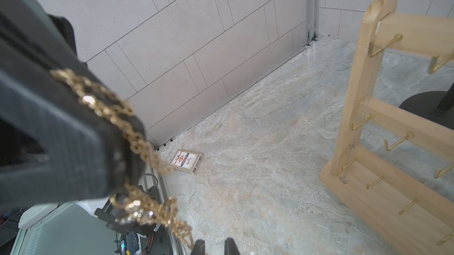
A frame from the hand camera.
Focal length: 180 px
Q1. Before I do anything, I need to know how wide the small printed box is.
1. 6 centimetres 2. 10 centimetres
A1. 1.

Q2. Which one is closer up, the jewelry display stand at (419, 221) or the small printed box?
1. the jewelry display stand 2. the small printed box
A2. 1.

